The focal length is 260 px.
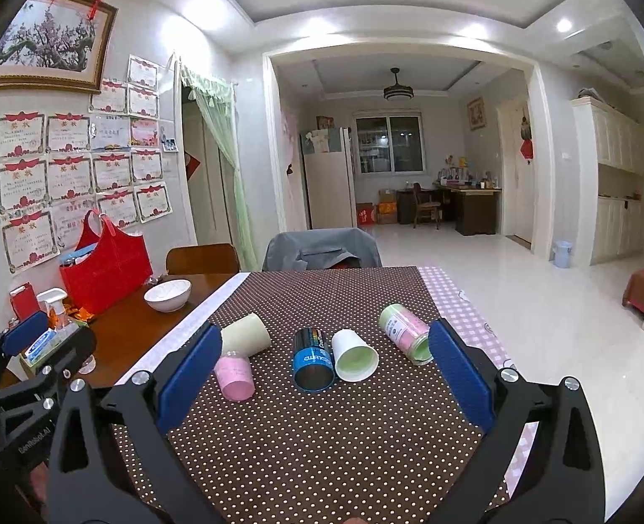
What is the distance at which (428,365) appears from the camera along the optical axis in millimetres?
409

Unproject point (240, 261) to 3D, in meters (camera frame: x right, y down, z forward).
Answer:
(-0.853, -0.003, 2.625)

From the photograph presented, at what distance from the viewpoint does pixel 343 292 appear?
0.737 metres

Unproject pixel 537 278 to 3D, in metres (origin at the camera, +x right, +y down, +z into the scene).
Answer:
(2.200, 0.198, 1.966)

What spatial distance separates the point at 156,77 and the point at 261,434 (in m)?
1.858

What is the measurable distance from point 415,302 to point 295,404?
397mm

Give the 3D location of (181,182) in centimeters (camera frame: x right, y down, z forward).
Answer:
(-94.4, -51.8, 149.4)

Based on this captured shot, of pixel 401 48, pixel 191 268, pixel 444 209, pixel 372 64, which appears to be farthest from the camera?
pixel 444 209

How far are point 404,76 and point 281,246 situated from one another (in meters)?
3.989

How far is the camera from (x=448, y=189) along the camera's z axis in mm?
4088

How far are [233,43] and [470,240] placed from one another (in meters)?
3.900

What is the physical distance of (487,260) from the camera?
2.611 meters

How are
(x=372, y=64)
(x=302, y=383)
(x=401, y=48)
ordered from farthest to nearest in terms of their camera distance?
(x=372, y=64), (x=401, y=48), (x=302, y=383)

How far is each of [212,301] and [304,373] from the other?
0.481 metres

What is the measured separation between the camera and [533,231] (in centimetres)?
247.9

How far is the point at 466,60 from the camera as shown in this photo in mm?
2370

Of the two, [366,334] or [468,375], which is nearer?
[468,375]

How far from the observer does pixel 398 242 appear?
11.846 ft

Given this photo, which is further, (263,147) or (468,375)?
(263,147)

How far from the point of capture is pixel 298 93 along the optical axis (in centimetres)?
359.1

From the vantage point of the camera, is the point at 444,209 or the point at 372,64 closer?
the point at 372,64

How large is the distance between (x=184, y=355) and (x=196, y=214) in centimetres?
263.8

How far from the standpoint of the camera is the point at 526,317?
1.486 meters
